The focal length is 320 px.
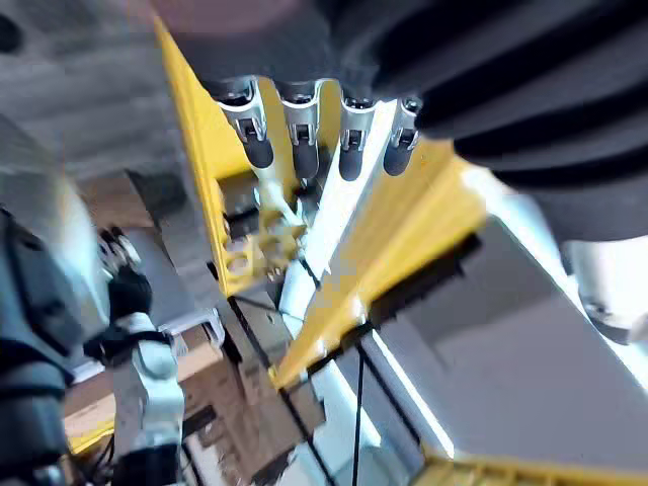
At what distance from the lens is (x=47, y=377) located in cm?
29.8

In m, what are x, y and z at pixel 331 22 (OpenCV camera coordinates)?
(0.000, -0.046, 0.062)

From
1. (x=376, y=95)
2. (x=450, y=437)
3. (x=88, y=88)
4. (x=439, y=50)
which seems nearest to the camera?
(x=439, y=50)

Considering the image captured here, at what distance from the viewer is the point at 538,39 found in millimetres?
63

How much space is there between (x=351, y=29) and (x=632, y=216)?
132mm

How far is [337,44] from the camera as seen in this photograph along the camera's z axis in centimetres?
6.7

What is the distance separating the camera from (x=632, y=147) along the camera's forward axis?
0.08 meters

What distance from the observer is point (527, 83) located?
0.234 feet

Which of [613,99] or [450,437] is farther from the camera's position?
[450,437]

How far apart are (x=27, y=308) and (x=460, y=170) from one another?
40.4cm

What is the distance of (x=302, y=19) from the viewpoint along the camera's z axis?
6.2cm

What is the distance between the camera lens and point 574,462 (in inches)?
49.73

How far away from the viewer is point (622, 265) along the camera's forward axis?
17.0 centimetres

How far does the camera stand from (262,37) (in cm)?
6.8

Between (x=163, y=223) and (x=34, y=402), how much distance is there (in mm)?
963

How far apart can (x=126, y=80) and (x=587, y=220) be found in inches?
35.69

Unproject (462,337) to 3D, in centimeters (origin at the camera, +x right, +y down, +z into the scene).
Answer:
(58.1, 34.0, 139.5)

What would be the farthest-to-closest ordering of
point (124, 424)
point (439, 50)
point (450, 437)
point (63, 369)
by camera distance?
point (450, 437)
point (124, 424)
point (63, 369)
point (439, 50)

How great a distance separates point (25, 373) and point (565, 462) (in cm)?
176.8

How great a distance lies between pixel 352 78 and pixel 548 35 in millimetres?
41

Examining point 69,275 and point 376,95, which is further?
point 69,275

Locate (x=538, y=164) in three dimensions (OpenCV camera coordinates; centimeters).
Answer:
(6.4, -3.0, 9.7)

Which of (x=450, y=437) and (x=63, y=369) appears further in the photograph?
(x=450, y=437)
